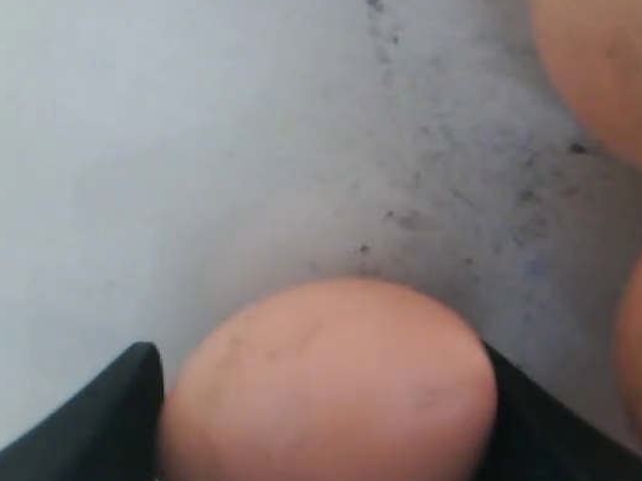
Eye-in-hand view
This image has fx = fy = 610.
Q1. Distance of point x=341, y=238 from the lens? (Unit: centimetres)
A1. Estimated at 11.7 centimetres.

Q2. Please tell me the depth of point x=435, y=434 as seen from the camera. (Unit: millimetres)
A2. Somewhere near 90 millimetres.

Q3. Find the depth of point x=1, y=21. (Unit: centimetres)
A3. About 10.5 centimetres from the camera.

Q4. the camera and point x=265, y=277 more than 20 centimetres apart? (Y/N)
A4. N

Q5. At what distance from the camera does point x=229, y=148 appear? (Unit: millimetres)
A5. Its depth is about 110 millimetres.

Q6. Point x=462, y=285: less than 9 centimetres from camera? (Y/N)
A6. N

